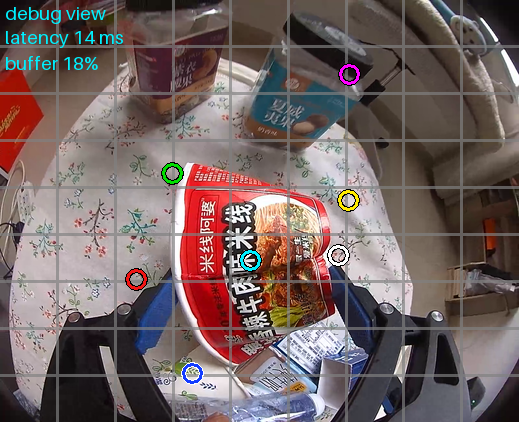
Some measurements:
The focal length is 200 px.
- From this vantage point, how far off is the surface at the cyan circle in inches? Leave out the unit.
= 3.8
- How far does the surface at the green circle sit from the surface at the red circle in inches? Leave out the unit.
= 4.5
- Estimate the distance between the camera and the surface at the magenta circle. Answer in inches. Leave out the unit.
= 5.0
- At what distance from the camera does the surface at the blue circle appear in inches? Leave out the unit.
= 4.5
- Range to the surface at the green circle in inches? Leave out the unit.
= 7.7
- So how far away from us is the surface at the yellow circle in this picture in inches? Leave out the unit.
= 10.0
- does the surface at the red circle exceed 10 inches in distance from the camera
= No.
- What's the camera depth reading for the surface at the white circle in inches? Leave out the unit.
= 9.4
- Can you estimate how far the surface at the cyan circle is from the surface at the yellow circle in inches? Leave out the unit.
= 8.3
